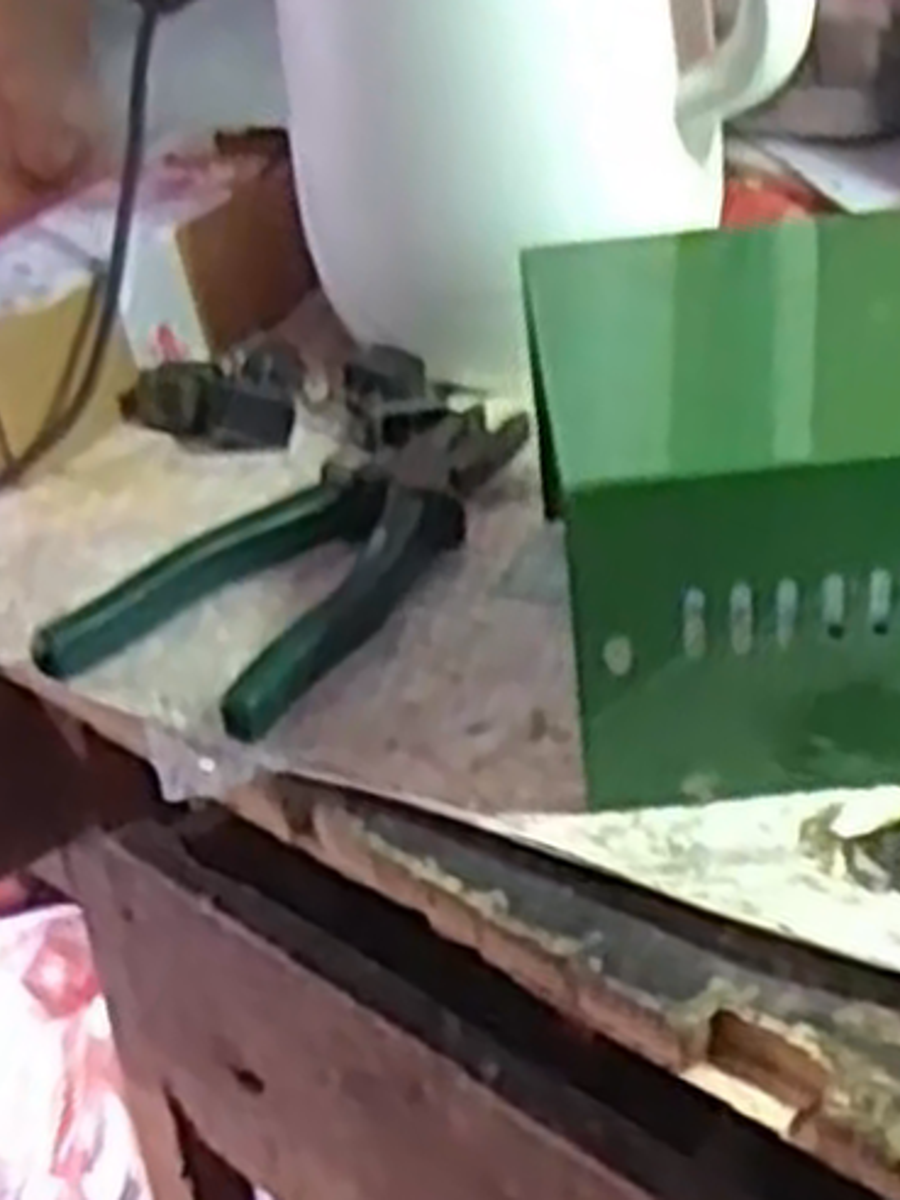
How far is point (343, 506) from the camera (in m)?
0.629
